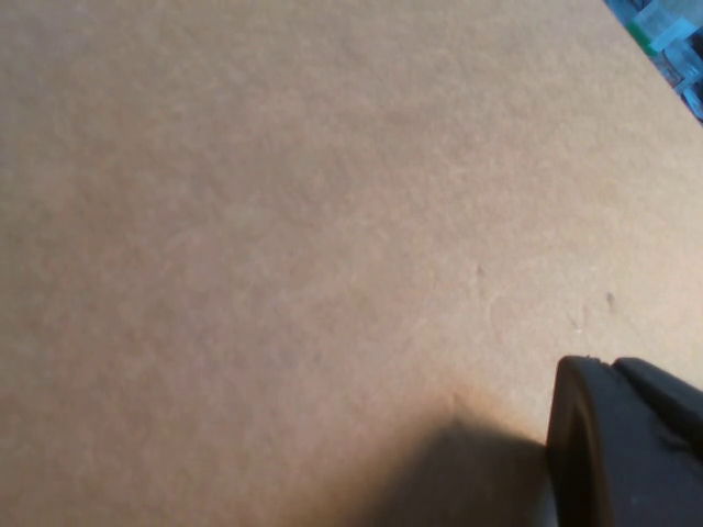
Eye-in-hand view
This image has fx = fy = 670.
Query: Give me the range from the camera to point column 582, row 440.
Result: 9.6 cm.
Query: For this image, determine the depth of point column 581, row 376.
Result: 10.9 cm.
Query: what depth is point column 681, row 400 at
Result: 9.7 cm.
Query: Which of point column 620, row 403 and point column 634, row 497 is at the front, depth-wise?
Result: Point column 634, row 497.
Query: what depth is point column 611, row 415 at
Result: 9.5 cm.
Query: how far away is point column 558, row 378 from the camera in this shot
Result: 11.4 cm.
